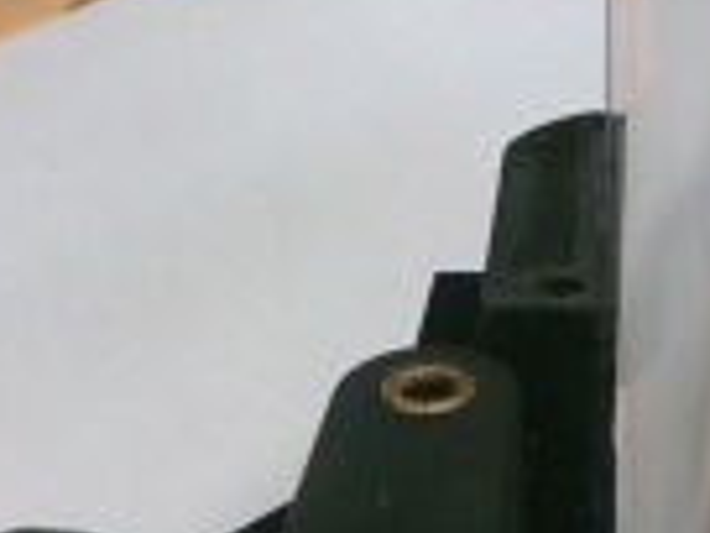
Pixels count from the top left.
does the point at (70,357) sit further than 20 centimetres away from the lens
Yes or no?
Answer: Yes.
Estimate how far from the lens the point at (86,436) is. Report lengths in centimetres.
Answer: 29.3
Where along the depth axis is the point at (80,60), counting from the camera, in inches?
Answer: 16.1
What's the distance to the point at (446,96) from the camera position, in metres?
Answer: 0.381
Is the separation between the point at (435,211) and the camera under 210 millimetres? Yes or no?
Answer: No.
